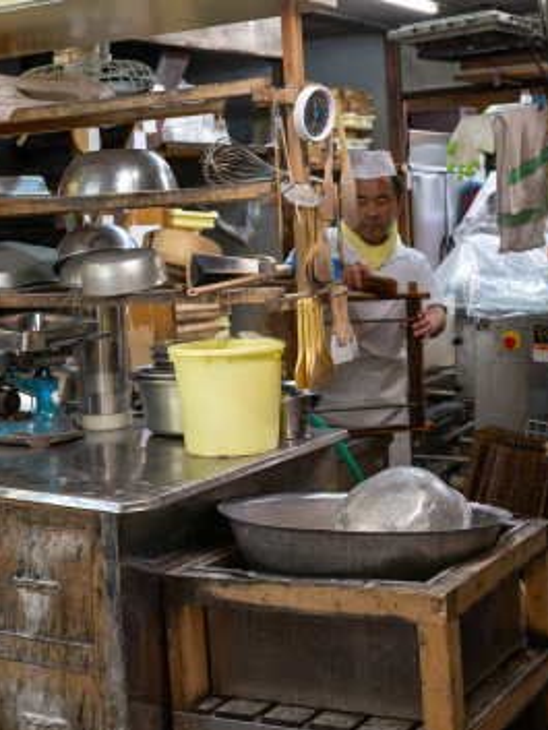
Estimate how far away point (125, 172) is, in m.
3.504
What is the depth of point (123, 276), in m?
3.371
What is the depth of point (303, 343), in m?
3.266
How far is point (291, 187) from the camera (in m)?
3.178
